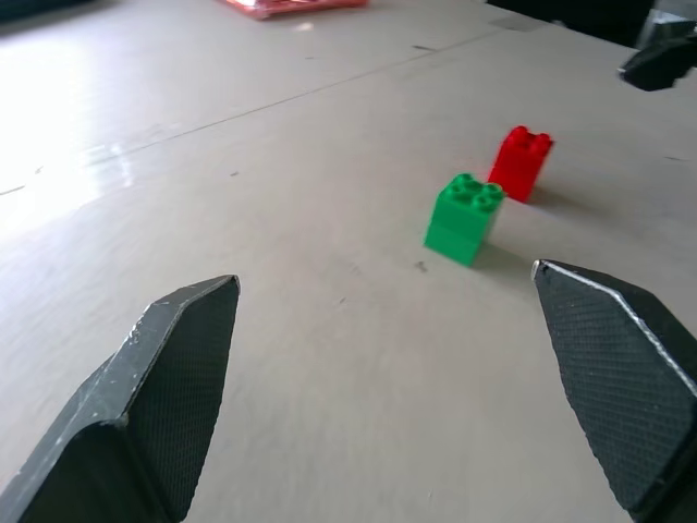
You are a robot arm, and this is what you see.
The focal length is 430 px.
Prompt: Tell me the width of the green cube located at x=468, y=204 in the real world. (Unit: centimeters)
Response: About 3.1 cm

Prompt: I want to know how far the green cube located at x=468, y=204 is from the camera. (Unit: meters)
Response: About 0.233 m

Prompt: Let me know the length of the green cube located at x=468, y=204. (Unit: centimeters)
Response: About 4.5 cm

